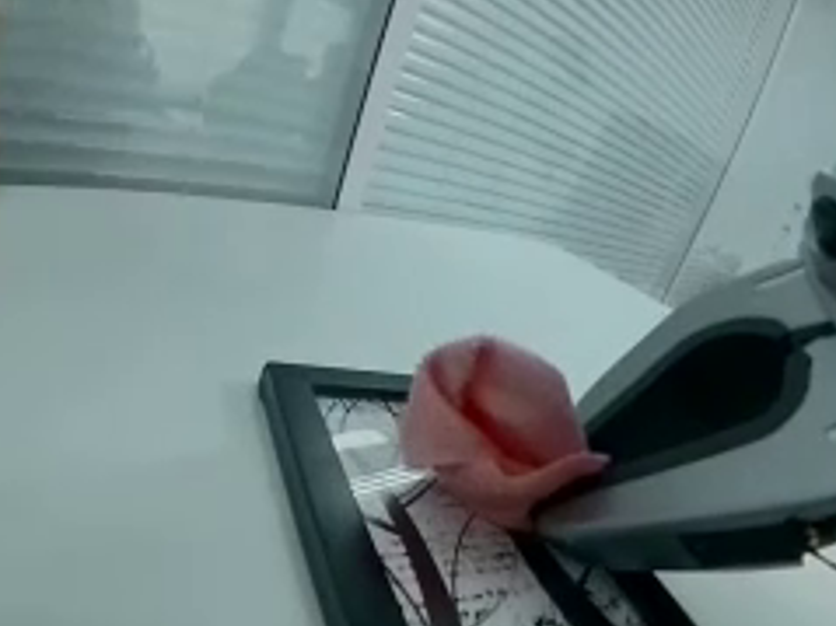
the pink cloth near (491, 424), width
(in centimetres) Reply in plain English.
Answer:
The pink cloth near (491, 424) measures 5.3 centimetres across.
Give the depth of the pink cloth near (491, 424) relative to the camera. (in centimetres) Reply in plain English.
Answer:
The pink cloth near (491, 424) sits 14.4 centimetres from the camera.
